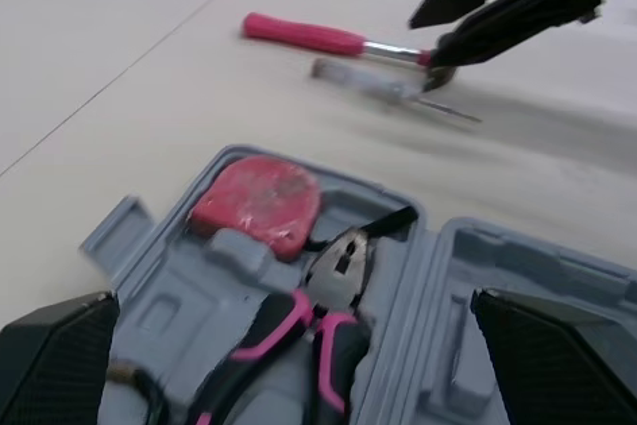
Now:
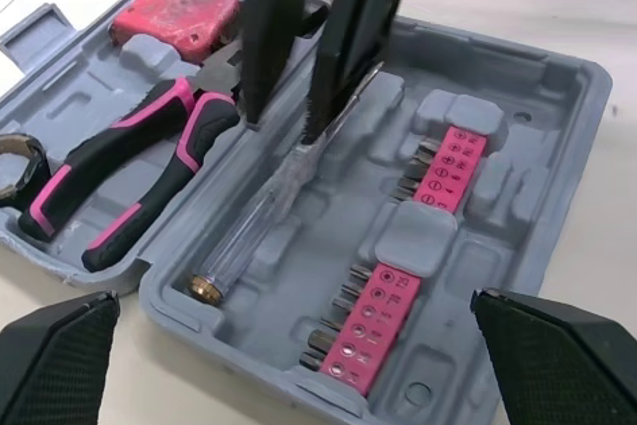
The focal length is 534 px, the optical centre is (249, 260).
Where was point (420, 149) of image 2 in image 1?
hidden
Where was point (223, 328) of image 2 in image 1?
out of view
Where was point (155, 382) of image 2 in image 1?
out of view
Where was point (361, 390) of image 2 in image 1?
out of view
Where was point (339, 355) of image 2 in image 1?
out of view
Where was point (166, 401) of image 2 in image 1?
out of view
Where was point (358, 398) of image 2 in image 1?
out of view
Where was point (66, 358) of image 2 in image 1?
on the gripper
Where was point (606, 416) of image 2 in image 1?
on the gripper
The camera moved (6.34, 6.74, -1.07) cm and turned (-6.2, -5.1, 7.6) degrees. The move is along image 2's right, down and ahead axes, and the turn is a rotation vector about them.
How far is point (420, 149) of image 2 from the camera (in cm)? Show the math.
In image 1: hidden, so can't triangulate
Depth by eye ≈ 21.9 cm
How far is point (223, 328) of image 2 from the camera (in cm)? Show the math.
In image 1: out of view, so can't triangulate
Depth by eye ≈ 18.3 cm
